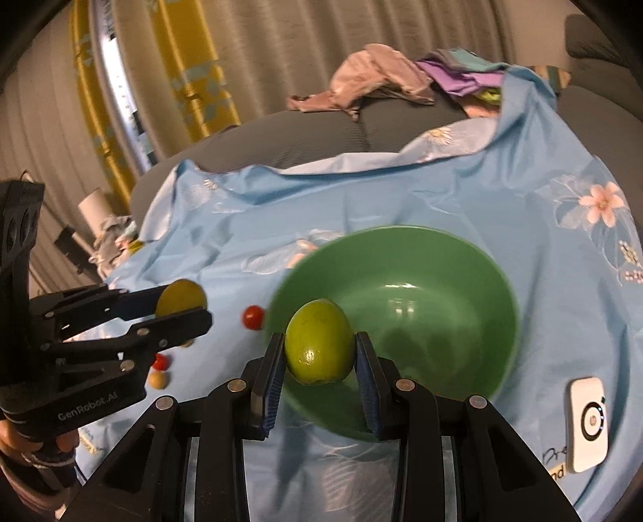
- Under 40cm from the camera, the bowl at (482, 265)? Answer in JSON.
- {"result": true}
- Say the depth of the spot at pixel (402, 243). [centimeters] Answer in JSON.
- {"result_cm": 25.0}
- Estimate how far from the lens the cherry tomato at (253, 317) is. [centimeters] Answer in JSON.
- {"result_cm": 28.4}
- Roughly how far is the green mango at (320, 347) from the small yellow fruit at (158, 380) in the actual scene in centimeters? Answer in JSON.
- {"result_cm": 27.8}
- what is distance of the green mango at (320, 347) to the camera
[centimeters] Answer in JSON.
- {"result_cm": 9.9}
